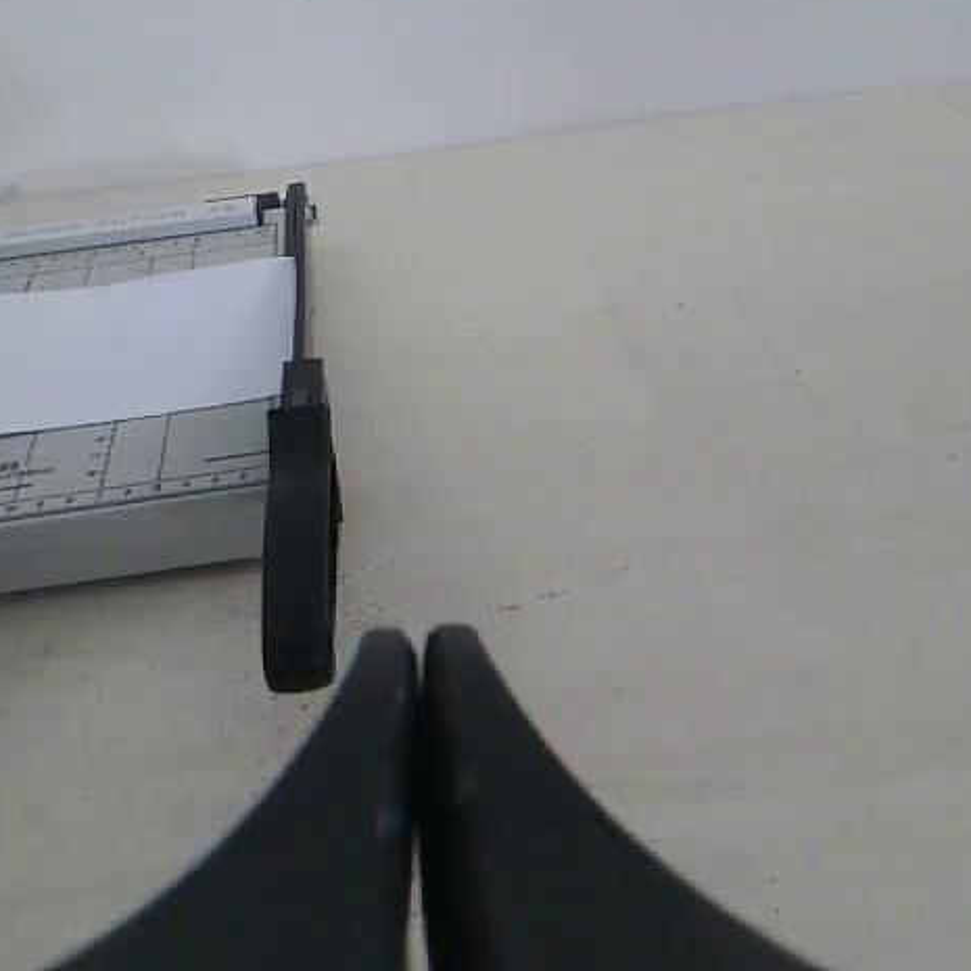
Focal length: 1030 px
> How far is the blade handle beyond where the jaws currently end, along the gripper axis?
15.5 cm.
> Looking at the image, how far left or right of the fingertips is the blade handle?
Left 3.2 cm.
